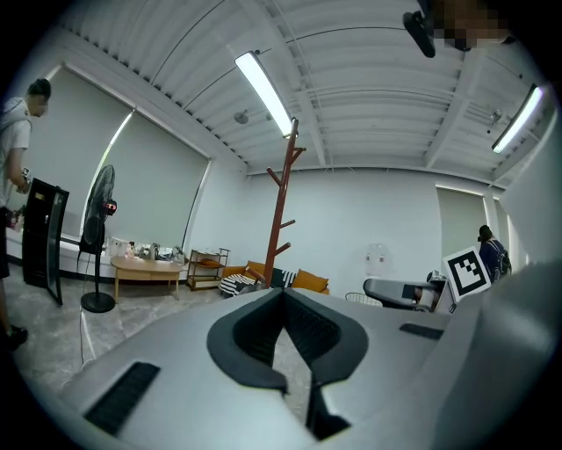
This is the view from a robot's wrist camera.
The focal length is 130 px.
- What is the distance between the camera and the coat stand near (281, 212)? I need it in m.
= 0.53
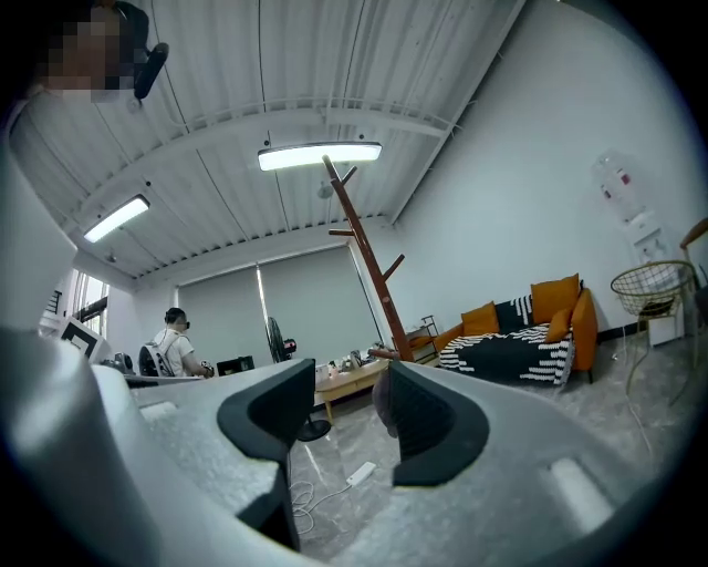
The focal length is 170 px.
- What is the distance between the camera and point (455, 295)? I need it in m.
= 2.27
